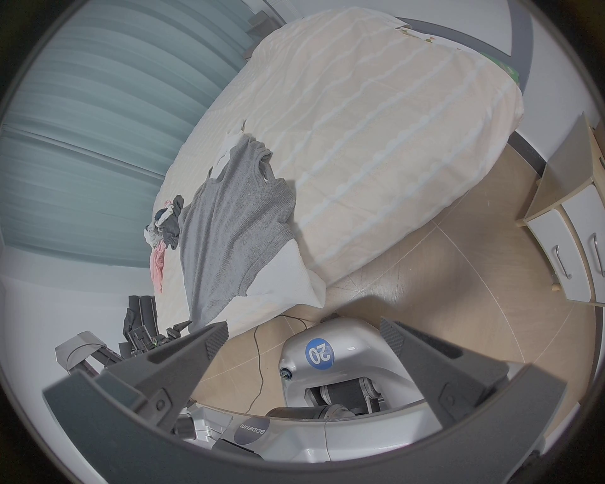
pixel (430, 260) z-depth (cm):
49.2
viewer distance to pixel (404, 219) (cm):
25.1
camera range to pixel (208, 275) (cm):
45.0
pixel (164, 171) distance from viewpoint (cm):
126.4
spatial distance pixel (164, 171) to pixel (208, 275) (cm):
161.2
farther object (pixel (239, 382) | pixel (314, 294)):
pixel (239, 382)
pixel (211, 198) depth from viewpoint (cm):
48.3
